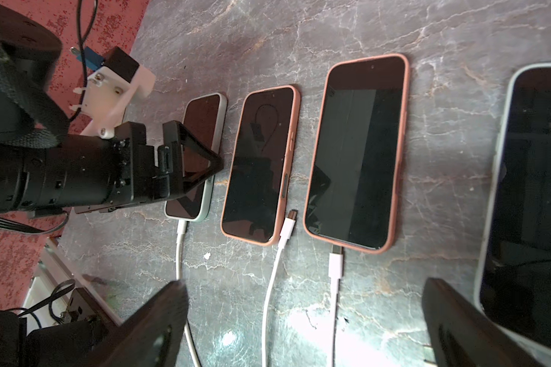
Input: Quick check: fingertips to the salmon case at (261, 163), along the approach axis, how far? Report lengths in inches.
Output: Approximately 6.6 in.
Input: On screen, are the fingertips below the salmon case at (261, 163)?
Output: Yes.
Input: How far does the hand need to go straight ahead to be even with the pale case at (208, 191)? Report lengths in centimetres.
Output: Approximately 18.6 cm.
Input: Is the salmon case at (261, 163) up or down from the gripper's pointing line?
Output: Down.
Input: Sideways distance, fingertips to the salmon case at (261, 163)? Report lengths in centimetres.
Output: 4.3 cm to the left.
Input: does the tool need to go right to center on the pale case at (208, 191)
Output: No.
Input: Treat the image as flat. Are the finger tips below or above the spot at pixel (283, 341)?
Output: Above.
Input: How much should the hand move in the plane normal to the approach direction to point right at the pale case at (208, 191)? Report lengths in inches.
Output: 4.4 in to the left, then 3.4 in down.
